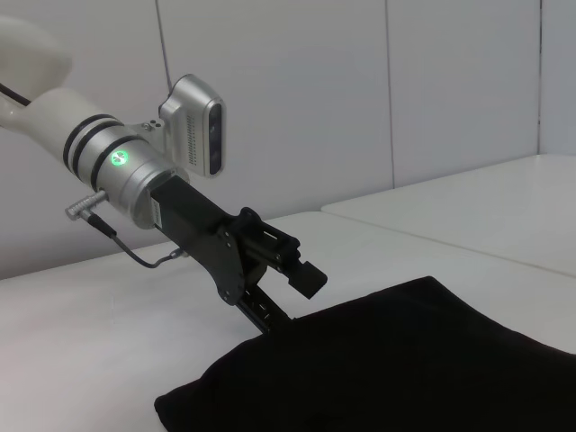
Can you tell if point (504, 84) is closer to the camera than point (372, 335)? -> No.
Using depth, how far is the black shirt at (396, 360) from point (413, 390), in mm? -> Around 38 mm, point to point.
What's the depth of the black shirt at (396, 360) in this frame, in mm? -> About 396 mm.
Could you tell me how far apart point (412, 67) and point (241, 81) really are, in mm? -> My estimate is 336 mm.
